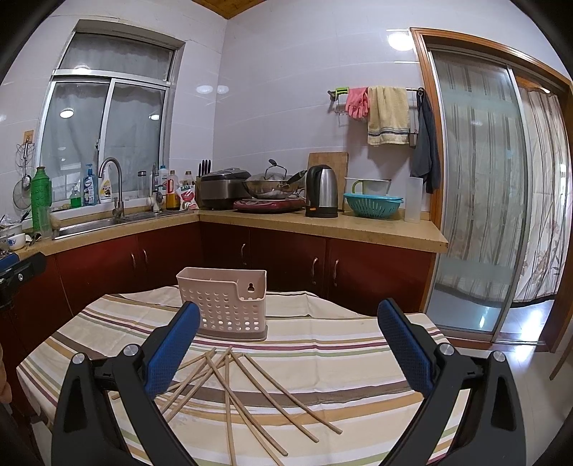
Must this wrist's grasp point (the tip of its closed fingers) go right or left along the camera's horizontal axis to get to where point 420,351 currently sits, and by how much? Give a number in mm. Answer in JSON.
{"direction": "right", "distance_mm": 52}

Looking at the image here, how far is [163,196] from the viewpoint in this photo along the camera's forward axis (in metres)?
1.287

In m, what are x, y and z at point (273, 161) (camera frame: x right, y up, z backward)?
(-0.075, 0.414, -1.084)

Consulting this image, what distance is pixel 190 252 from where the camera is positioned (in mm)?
1083

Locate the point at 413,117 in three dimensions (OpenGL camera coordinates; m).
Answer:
(0.683, 0.681, -0.912)

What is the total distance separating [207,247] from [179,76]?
1474mm

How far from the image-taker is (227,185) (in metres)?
1.191

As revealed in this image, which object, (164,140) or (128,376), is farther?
(164,140)

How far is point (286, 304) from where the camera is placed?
2.014ft

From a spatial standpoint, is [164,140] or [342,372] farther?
[164,140]

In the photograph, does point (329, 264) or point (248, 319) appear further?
point (329, 264)

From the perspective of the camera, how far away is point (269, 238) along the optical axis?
887 mm

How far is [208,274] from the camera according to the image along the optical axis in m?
0.458

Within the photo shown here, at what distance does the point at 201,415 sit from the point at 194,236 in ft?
3.204

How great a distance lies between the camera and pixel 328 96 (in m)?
1.157

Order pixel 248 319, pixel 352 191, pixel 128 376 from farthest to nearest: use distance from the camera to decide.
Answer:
pixel 352 191
pixel 248 319
pixel 128 376

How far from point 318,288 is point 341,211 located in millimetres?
544

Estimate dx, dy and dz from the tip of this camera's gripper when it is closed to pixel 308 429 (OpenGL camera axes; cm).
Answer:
(2.9, -23.2, -9.9)

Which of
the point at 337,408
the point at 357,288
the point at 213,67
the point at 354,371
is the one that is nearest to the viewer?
the point at 337,408

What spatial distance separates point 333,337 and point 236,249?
67.4 cm

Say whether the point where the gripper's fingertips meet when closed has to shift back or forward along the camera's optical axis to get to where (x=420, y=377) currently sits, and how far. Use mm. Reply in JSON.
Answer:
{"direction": "back", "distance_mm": 67}

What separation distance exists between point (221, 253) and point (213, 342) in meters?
0.690

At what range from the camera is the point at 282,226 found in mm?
836

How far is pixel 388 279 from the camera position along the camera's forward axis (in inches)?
26.48

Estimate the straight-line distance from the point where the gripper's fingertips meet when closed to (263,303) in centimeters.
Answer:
31.0

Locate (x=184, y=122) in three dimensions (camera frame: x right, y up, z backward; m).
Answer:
(-0.833, 0.966, -1.445)

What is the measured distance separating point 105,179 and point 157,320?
3.931ft
